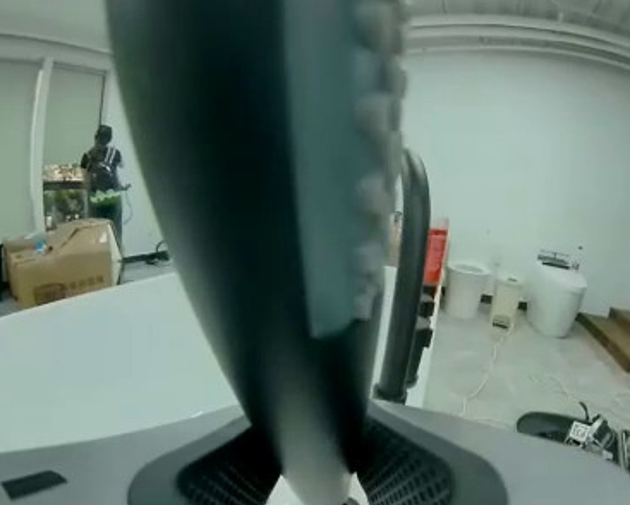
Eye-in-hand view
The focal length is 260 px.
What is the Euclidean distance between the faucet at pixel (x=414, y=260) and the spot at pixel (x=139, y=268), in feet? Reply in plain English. About 13.2 feet.
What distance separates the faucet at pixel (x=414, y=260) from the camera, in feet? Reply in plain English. Somewhere near 0.7 feet.
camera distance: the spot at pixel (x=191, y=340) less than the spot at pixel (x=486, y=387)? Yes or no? Yes.
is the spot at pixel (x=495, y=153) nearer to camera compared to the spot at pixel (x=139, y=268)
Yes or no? Yes.
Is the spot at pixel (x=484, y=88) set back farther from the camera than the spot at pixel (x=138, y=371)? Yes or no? Yes.
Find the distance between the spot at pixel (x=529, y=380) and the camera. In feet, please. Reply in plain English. 4.1 feet or so.
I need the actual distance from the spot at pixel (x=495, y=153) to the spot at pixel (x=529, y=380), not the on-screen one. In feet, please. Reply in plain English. Just about 7.4 feet.
